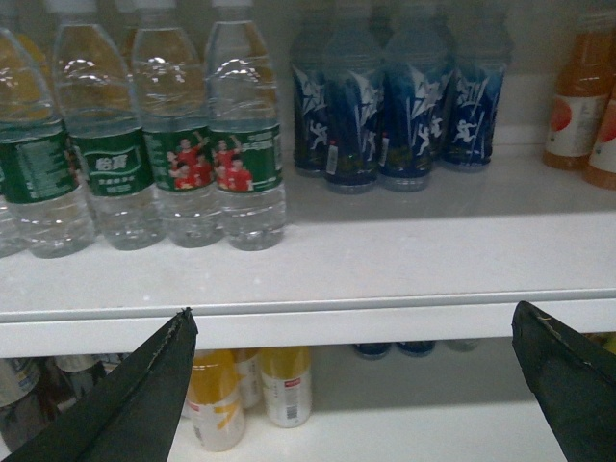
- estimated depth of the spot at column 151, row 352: 3.2 in
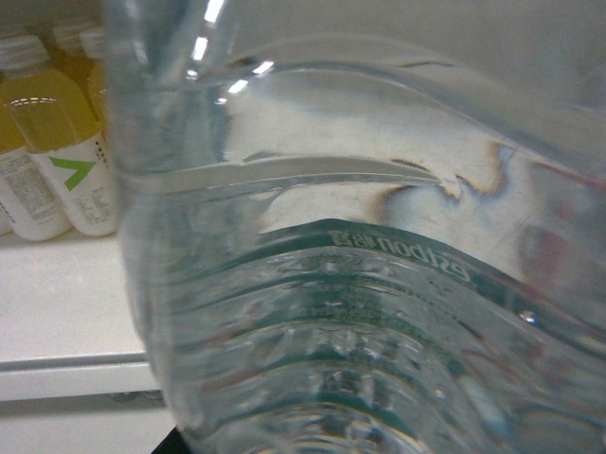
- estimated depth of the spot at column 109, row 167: 14.0 in
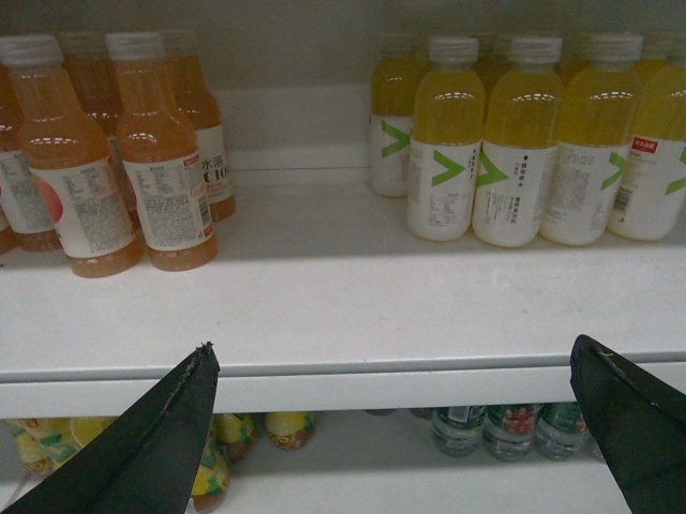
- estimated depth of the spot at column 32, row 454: 20.1 in
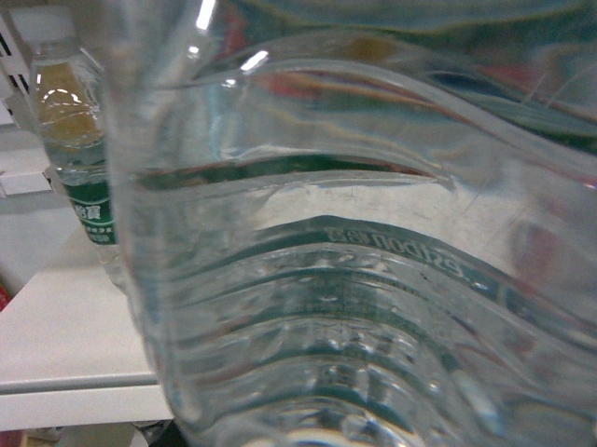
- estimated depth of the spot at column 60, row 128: 10.1 in
